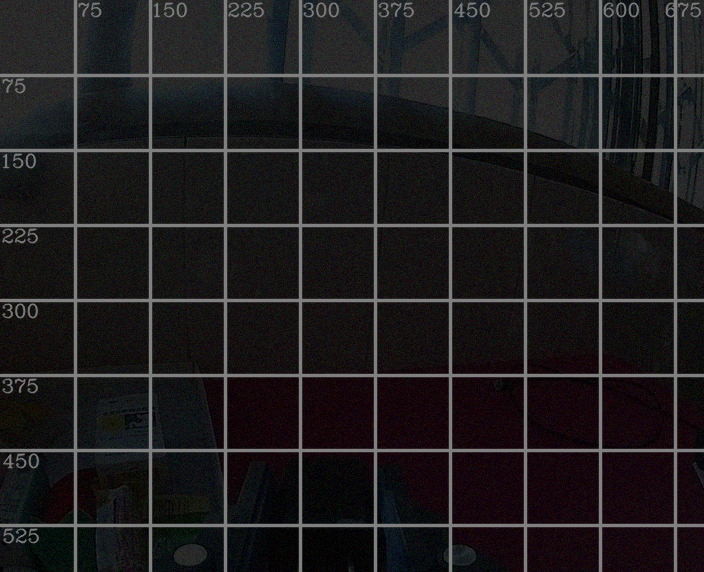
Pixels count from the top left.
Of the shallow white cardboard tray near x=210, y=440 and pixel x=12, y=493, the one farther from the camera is the shallow white cardboard tray near x=210, y=440.
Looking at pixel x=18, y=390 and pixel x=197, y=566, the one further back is pixel x=18, y=390.
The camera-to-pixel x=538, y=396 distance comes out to 18 in.
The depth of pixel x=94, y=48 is 16 in.
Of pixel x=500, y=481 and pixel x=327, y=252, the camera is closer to pixel x=500, y=481.
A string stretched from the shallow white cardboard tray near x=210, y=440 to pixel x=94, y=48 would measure 19 in.
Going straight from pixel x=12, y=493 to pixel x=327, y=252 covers 14 in.
